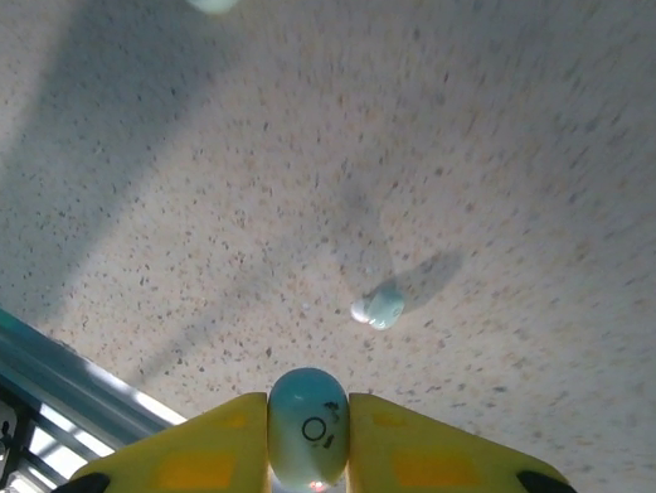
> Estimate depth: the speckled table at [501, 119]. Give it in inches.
9.6 inches
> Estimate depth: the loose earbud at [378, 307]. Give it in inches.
10.0 inches
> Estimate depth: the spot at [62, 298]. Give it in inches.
13.4 inches
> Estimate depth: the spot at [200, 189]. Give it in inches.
11.9 inches
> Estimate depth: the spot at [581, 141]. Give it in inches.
9.2 inches
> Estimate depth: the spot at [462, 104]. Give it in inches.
9.9 inches
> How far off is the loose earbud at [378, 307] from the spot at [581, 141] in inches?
4.9 inches
